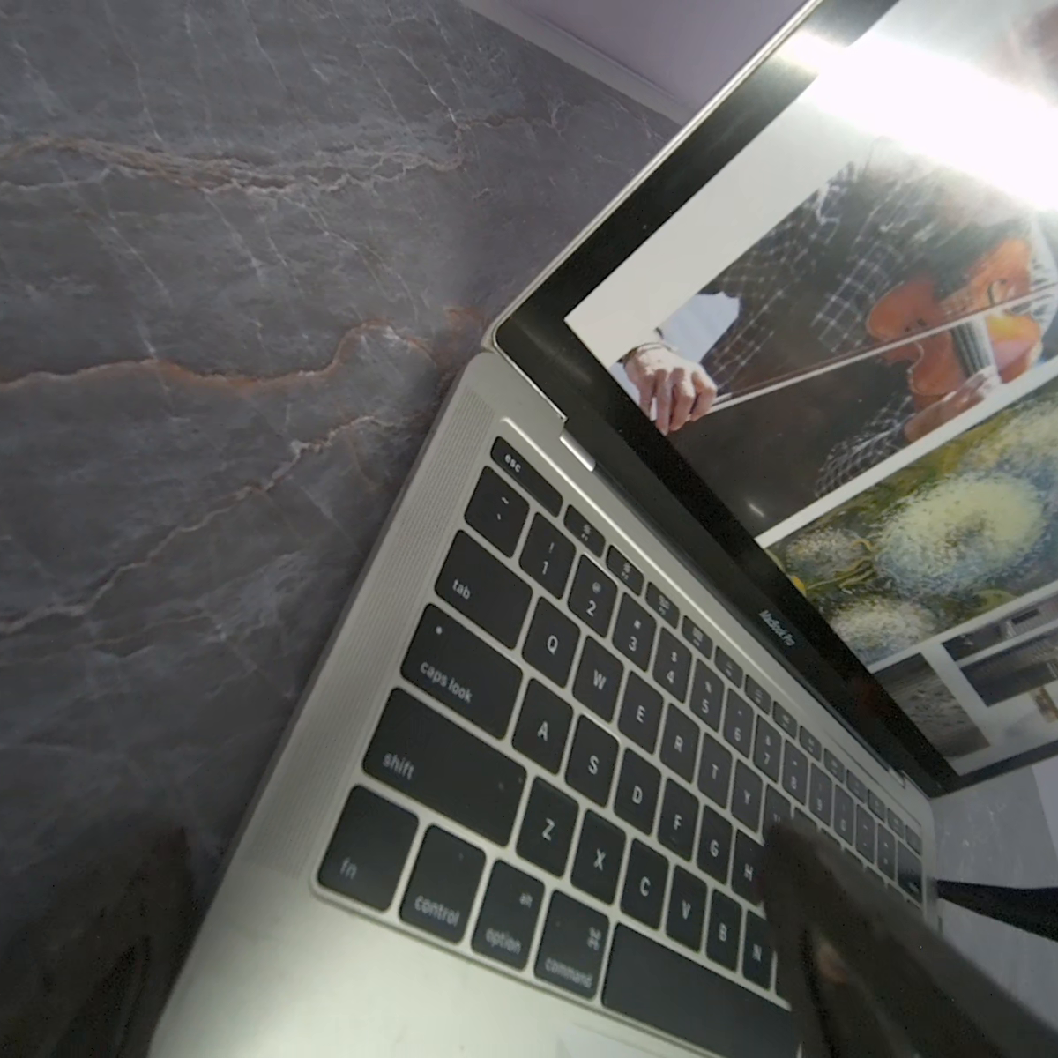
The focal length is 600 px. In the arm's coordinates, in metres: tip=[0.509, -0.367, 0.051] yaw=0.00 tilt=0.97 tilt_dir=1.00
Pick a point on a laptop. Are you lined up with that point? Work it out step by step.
Laptop: at (708, 516)
Going straight down, the gripper lands at: (378, 834)
Offset right in the image ~ 0.108 m
Offset up in the image ~ 0.077 m
Image right, in the arm's axes = (cos(yaw), sin(yaw)) = (cos(0.00), sin(0.00)) = (1.000, 0.000)
Image up, in the arm's axes = (-sin(yaw), cos(yaw)) = (0.000, 1.000)
Move = offset right * image right + offset up * image up = 0.108 * (1.000, 0.000) + 0.077 * (0.000, 1.000) = (0.108, 0.077) m
Target = tip + move = (0.509, -0.367) + (0.108, 0.077) = (0.617, -0.290) m
Distance to move = sqrt(0.108**2 + 0.077**2) = 0.133 m
Lined up (within 0.02 m)? 0.133 >= 0.02, so no
